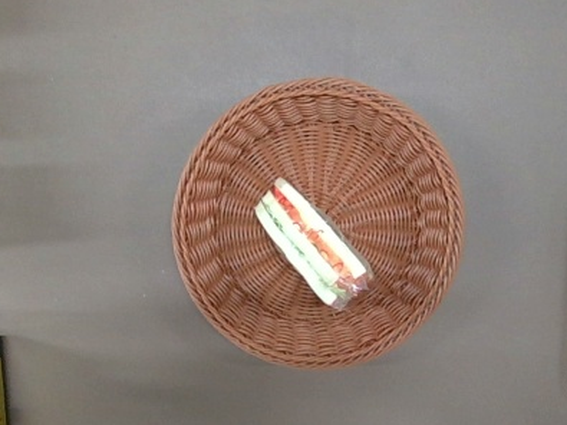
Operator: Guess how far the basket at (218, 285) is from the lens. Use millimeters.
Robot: 605mm from the camera.
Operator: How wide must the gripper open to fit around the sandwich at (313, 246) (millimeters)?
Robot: Around 53mm, I'd say.
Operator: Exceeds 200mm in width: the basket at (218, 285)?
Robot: yes
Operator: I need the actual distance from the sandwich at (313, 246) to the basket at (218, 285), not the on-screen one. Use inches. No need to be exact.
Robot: approx 5in
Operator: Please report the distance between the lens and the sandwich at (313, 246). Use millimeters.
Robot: It's about 523mm away.
